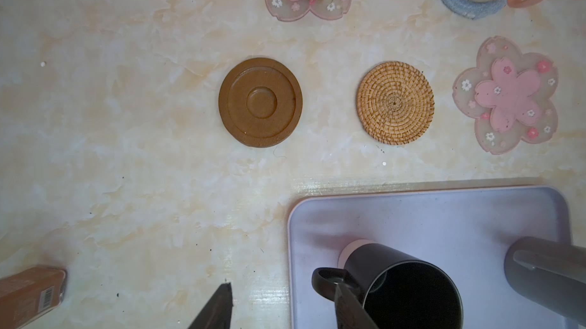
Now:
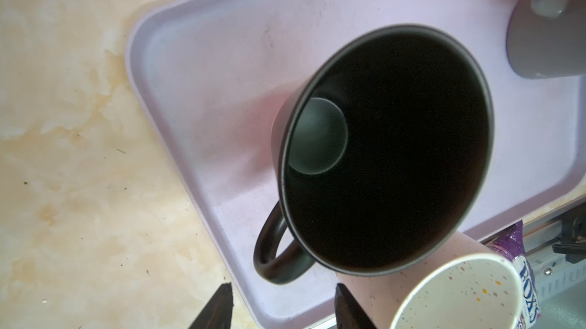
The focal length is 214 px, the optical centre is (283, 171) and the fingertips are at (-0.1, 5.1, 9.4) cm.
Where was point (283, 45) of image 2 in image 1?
[364, 226]
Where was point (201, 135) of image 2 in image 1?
[306, 257]
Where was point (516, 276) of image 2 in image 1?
out of view
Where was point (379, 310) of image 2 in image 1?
out of view
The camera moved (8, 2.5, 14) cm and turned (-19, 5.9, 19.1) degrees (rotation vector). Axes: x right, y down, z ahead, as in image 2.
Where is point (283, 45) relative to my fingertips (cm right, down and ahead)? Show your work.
Same point in image 1: (364, 226)
Lens distortion: small, but non-square pixels can throw off triangulation
Depth by eye ≈ 15.7 cm
Right of the camera ≈ 0.0 cm
Down from the camera ≈ -8.7 cm
Offset = (right, down, depth) - fingertips = (0.0, -8.7, 15.7) - (-0.1, 5.1, 9.4) = (0.1, -13.8, 6.3) cm
If I closed now, would that point be between the fingertips? no
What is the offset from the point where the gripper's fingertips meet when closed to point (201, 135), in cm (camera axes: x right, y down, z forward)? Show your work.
Same point in image 1: (306, 257)
Lens distortion: small
Corrected for the turn = (306, 257) rotated by (19, -5.9, -19.1) degrees = (297, 175)
Parallax in x = 297 - 201 = 96 px
Pixels from centre = 297 - 283 = 14 px
Depth = (focal length × move right - pixels from centre × move ahead) / parallax = (214 × 8 - 14 × 14) / 96 = (1712 - 196) / 96 = 1516 / 96 = 15.8 cm
Right of the camera = (x - centre x) × depth / focal length = (201 - 283) × 15.8 / 214 = -6.1 cm
Down from the camera = (y - centre y) × depth / focal length = (135 - 171) × 15.8 / 214 = -2.7 cm
Offset = (right, down, depth) - fingertips = (-6.1, -2.7, 15.8) - (-0.1, 5.1, 9.4) = (-6.0, -7.8, 6.4) cm
If I closed now, would that point be between the fingertips? no
